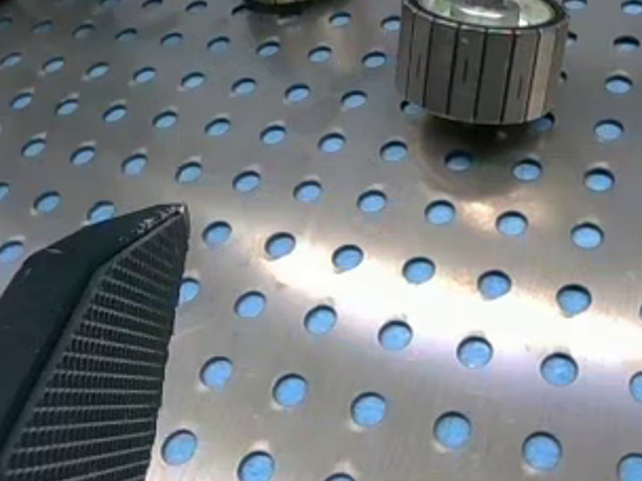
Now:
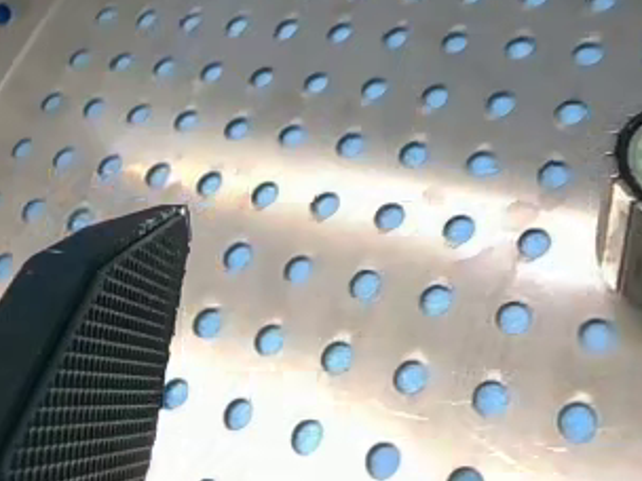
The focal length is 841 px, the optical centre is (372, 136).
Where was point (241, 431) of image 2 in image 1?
hidden
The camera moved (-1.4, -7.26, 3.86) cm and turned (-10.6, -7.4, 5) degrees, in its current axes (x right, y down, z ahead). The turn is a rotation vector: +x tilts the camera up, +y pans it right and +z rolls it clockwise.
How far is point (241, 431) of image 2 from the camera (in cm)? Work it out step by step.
Same point in image 1: hidden, so can't triangulate
Depth ≈ 17.5 cm
